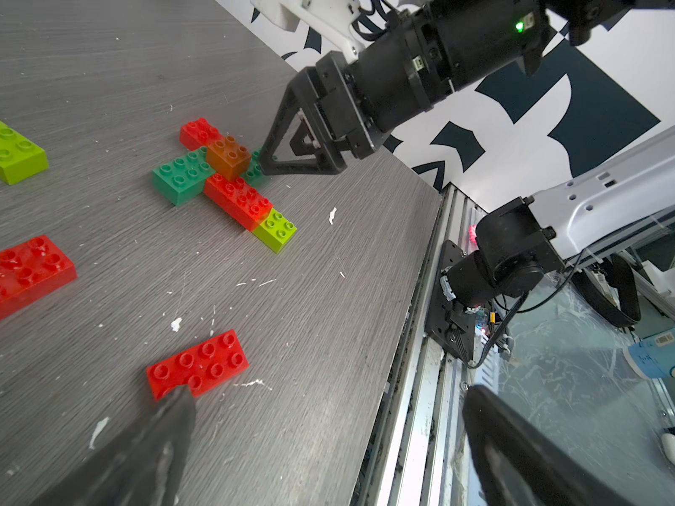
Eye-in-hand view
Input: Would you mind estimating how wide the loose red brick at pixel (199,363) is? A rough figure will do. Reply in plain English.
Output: The width of the loose red brick at pixel (199,363) is 3 cm.
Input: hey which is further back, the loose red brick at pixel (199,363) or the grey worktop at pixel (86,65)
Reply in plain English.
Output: For the loose red brick at pixel (199,363) versus the grey worktop at pixel (86,65), the deeper object is the grey worktop.
